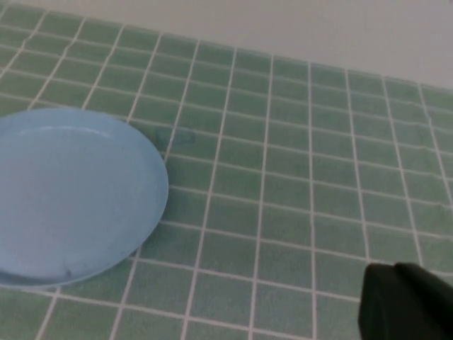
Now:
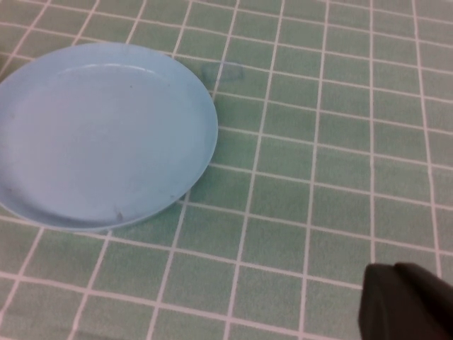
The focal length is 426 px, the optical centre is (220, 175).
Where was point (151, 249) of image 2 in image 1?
[99, 306]
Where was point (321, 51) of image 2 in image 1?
[266, 119]
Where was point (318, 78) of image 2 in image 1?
[263, 143]
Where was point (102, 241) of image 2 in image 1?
[51, 298]
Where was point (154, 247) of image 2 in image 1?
[103, 304]
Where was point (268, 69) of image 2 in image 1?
[217, 134]
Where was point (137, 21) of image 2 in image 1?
[94, 88]
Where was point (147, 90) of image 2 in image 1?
[102, 151]
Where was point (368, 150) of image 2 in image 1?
[308, 209]
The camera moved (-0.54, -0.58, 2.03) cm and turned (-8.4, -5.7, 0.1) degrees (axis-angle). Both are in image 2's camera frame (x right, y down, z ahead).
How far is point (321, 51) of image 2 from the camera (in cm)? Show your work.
In image 1: (266, 119)
Lens distortion: small
Corrected for the turn = (266, 119) rotated by (8.4, 5.7, -0.1) degrees = (312, 52)
Parallax in x = 312 − 321 = -9 px, too small to triangulate
Depth by eye ≈ 44.4 cm
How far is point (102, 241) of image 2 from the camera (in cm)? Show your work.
In image 1: (51, 298)
Lens distortion: small
Corrected for the turn = (51, 298) rotated by (8.4, 5.7, -0.1) degrees = (103, 230)
Parallax in y = 230 − 241 = -11 px
Pixels from centre = 230 − 175 = 55 px
Depth = (focal length × move down − pixels from centre × move ahead) ÷ parallax = (426 × (-0.58) − 55 × 2.03) ÷ (-11) = (-247.08 − 111.65) ÷ (-11) = -358.73 ÷ (-11) = 32.6 cm
